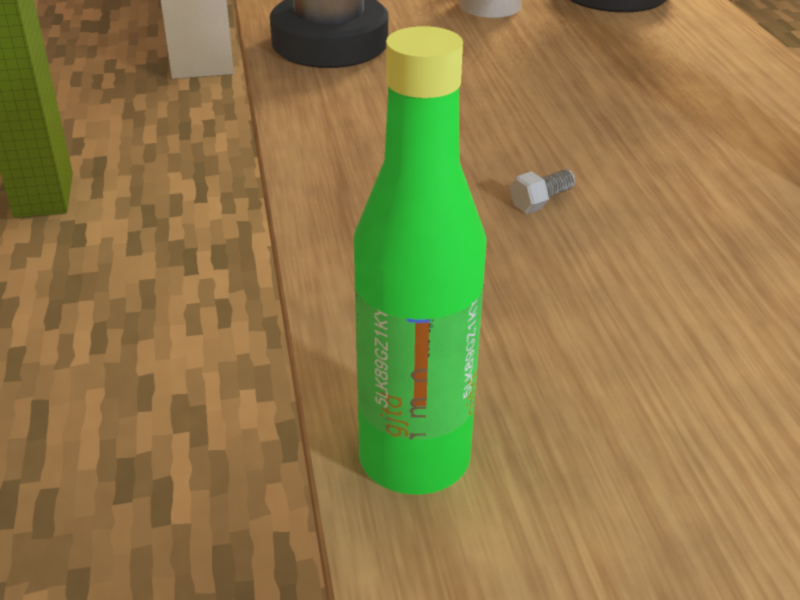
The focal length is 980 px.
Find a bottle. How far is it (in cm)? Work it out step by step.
Position in the image: (419, 278)
Endpoints: (354, 260), (484, 260)
Span in the image = 484 - 354 = 130 px
Actual span ≈ 5.7 cm
Distance from the camera = focal length · actual span / span in the image = 980 · 5.7 / 130 = 43.0 cm
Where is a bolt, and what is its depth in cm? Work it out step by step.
Position in the image: (539, 189)
Endpoints: (512, 198), (574, 177)
Span in the image = √((574 - 512)² + (198 - 177)²) = 65 px
Actual span ≈ 5.0 cm
Distance from the camera = focal length · actual span / span in the image = 980 · 5.0 / 65 = 75.4 cm
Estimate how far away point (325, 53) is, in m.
0.900
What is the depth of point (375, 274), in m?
0.426
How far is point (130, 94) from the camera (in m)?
2.258
